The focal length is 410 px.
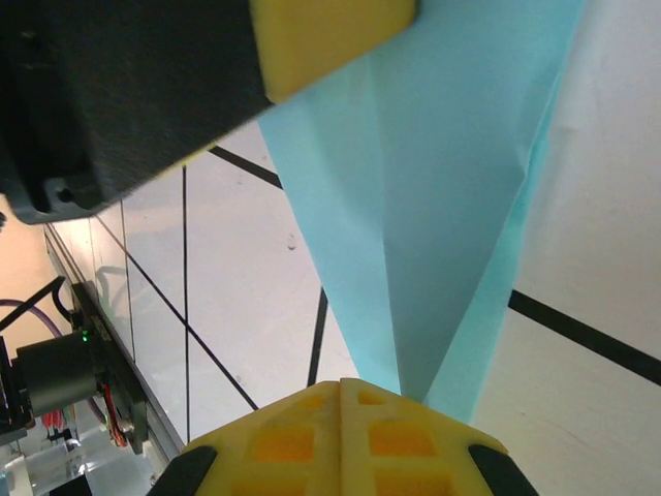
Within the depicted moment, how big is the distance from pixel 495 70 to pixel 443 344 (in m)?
0.057

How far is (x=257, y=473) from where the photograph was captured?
0.191ft

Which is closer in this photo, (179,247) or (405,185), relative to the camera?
(405,185)

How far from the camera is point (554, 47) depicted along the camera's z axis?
6.5 cm

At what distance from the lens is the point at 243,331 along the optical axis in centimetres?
16.8

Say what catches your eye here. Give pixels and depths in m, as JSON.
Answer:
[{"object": "paper", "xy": [434, 207], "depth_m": 0.088}]

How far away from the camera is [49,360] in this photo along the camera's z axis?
13.39 inches

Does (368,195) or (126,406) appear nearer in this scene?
(368,195)

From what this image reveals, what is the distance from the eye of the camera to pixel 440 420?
7.1 centimetres

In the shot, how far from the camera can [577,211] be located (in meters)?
0.067

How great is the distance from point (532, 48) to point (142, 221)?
0.744ft

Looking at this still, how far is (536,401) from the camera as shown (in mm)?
79

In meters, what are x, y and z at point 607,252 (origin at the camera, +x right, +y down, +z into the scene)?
(0.045, 0.000, 0.065)

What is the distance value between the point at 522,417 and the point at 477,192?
4.6 cm

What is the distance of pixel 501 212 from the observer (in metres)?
0.077

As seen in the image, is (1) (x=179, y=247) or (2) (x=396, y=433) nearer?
(2) (x=396, y=433)

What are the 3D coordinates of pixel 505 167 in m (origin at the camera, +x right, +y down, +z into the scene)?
(0.032, -0.016, 0.075)

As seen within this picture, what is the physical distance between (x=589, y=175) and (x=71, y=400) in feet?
1.369
